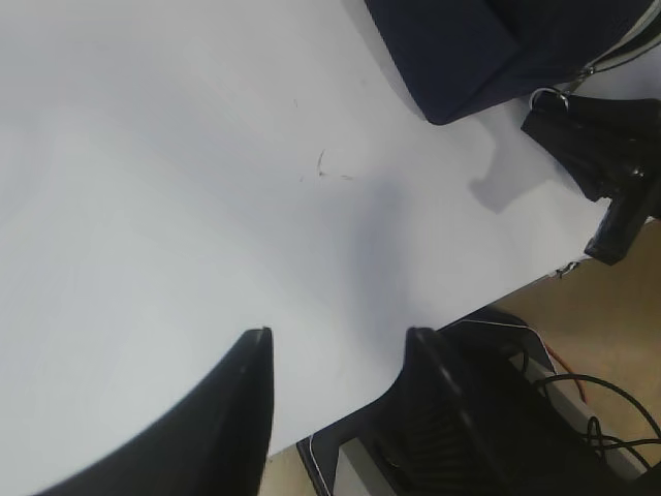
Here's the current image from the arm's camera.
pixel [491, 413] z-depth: 0.081m
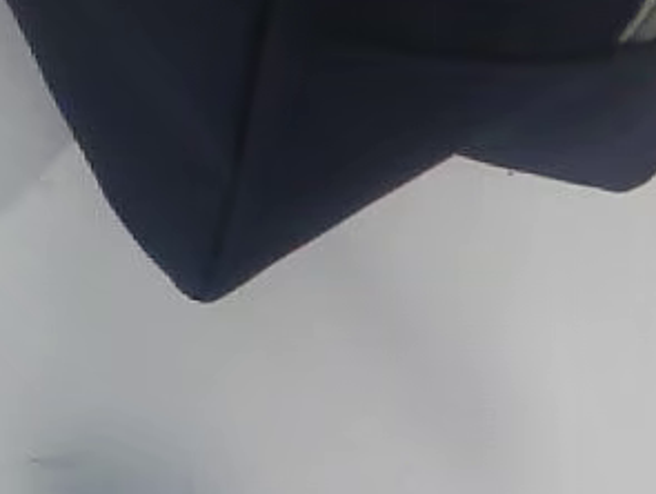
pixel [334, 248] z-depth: 0.323m
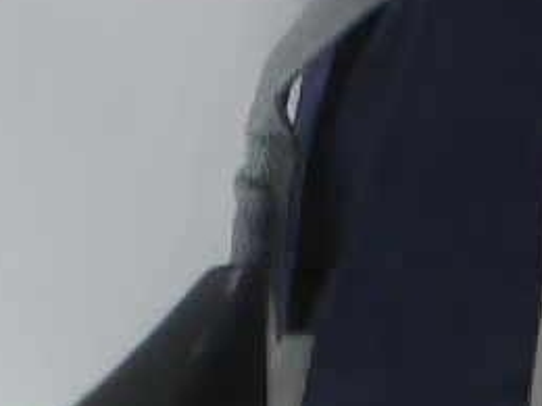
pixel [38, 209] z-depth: 0.424m
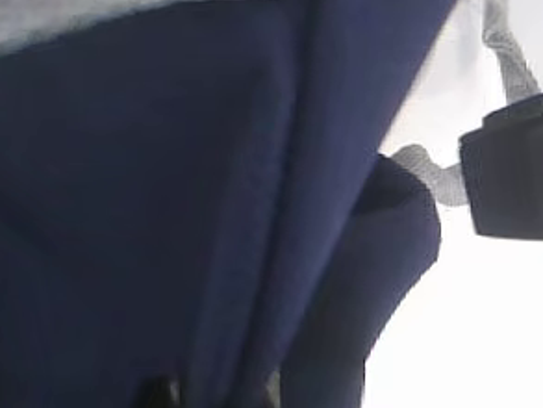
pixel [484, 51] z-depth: 0.421m
